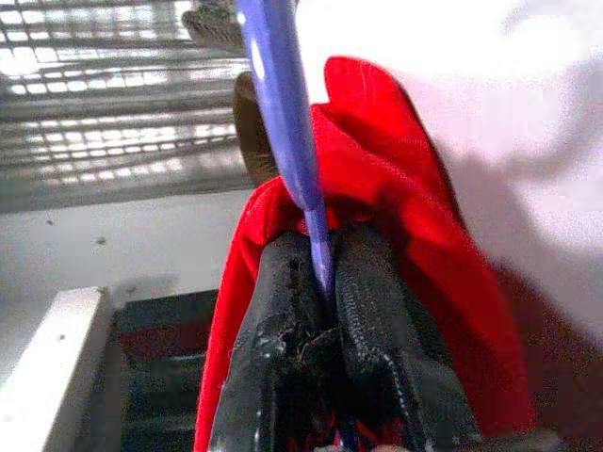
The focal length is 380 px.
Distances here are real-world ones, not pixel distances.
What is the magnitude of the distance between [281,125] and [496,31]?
122mm

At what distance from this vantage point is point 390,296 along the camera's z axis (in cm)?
6.5

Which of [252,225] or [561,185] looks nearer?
[252,225]

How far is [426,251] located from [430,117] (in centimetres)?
10.3

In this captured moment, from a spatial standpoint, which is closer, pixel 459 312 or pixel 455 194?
pixel 459 312

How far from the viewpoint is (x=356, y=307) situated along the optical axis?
64 millimetres

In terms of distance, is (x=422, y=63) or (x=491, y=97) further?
(x=422, y=63)

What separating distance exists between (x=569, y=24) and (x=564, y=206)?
53 millimetres

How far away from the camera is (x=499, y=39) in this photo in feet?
0.448

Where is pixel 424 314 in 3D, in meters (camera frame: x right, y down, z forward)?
(0.021, 0.016, 0.064)

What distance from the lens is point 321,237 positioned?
69 mm

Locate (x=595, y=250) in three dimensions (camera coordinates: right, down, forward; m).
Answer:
(0.083, 0.008, 0.106)

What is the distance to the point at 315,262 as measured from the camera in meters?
0.072

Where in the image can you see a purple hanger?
(278, 123)

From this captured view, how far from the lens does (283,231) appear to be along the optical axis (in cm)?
8.9

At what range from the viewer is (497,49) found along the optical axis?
13.8cm

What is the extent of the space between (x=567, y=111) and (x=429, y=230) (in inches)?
2.22

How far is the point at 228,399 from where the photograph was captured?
56 millimetres
